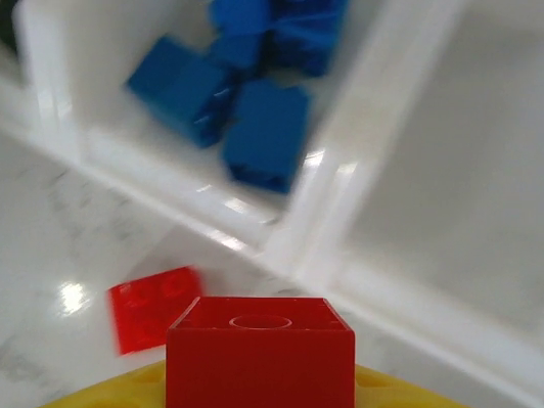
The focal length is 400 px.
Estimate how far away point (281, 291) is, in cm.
19.3
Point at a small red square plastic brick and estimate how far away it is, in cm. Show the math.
Location: (261, 368)
Edge pixels: (167, 383), (354, 383)
Span in pixels = 354 - 167 = 187 px
Real span ≈ 2.9 cm
Distance from the camera = focal length · real span / span in pixels = 400 · 2.9 / 187 = 6.2 cm
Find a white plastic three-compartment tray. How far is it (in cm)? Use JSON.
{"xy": [432, 215], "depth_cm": 19.1}
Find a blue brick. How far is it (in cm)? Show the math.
Location: (265, 142)
Edge pixels: (252, 184), (280, 88)
Span in pixels = √((280 - 252)² + (184 - 88)²) = 100 px
Real span ≈ 4.4 cm
Distance from the camera = focal length · real span / span in pixels = 400 · 4.4 / 100 = 17.6 cm
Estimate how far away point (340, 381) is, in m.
0.063
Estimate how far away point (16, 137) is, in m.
0.226
